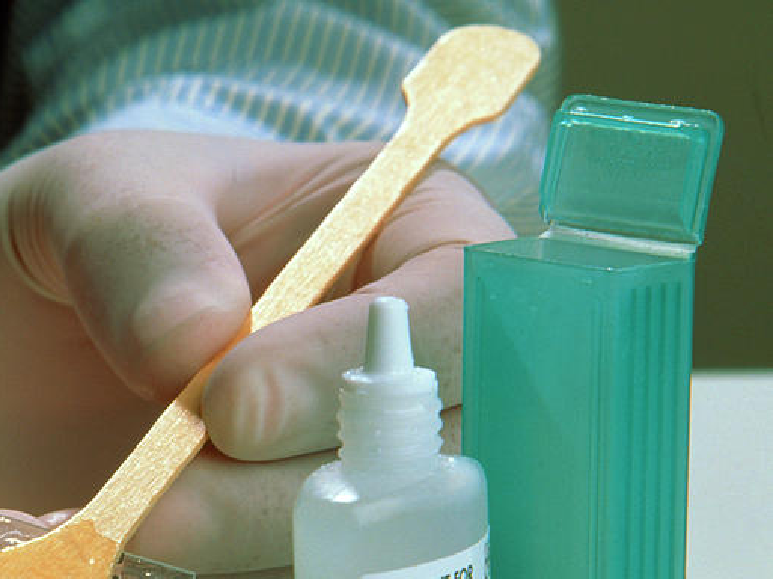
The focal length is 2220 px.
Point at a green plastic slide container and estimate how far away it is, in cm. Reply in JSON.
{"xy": [589, 465], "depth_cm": 29.2}
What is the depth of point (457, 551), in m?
0.285
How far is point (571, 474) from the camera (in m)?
0.293
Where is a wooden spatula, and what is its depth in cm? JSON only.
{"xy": [308, 275], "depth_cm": 34.7}
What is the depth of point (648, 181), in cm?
29.5
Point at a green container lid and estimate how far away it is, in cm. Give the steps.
Location: (630, 168)
Endpoints: (546, 163), (714, 174)
Size in the image = √((714 - 546)² + (174 - 163)²) = 168 px
Actual size ≈ 2.3 cm
Depth = focal length × actual size / size in the image = 2220 × 2.3 / 168 = 30.4 cm
